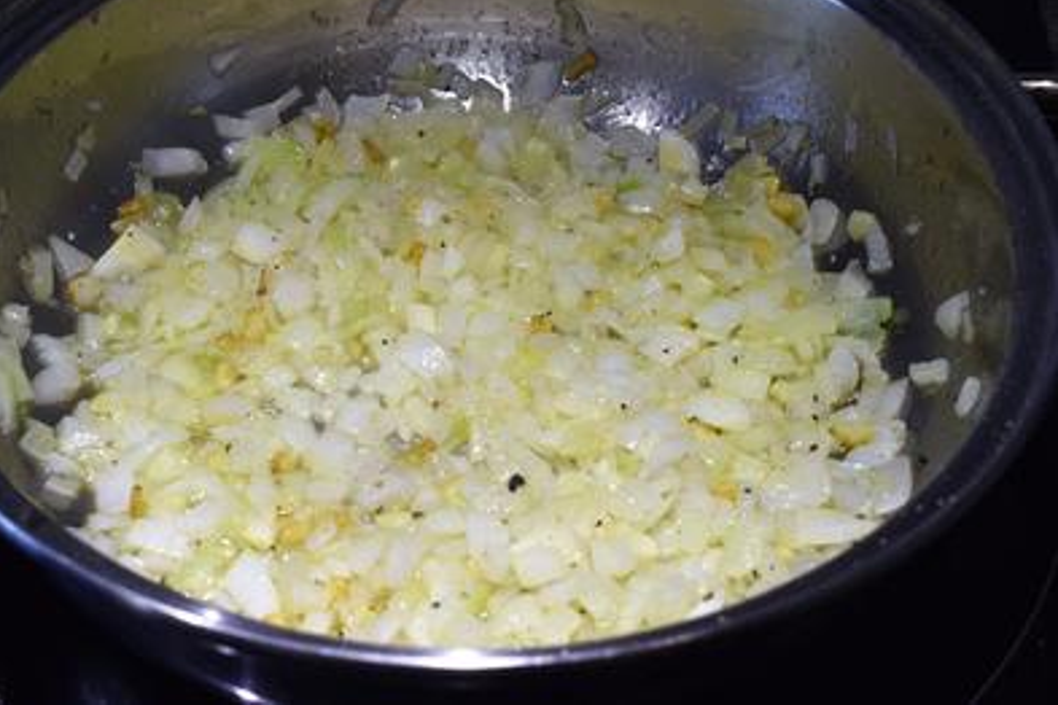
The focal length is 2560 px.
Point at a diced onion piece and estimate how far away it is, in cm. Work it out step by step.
Position in the image: (130, 254)
Edge pixels: (92, 273), (157, 240)
Size in pixels = √((157 − 92)² + (273 − 240)²) = 73 px
True size ≈ 1.7 cm
Distance from the camera = focal length × true size / size in pixels = 2560 × 1.7 / 73 = 59.6 cm
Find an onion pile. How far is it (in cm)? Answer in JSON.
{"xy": [464, 375], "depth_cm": 57.5}
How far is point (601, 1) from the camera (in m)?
0.634
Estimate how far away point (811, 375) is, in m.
0.575
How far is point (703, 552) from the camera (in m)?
0.537
